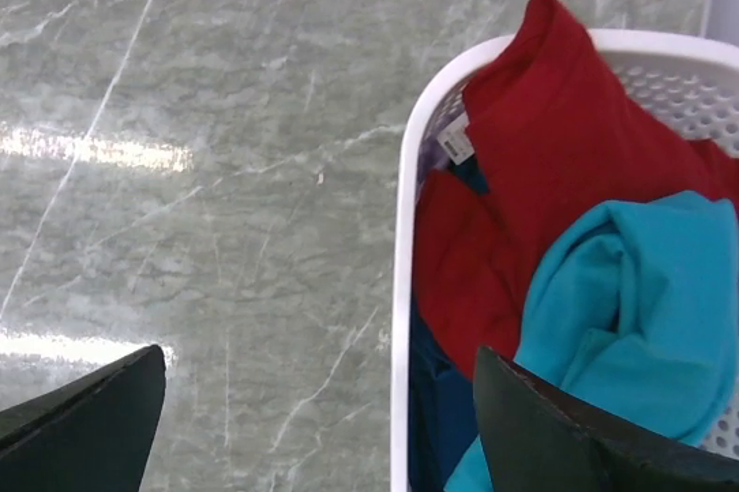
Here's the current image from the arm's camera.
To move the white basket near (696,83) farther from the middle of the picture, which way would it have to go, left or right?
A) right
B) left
A
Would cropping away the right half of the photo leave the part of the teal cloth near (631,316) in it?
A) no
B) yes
A
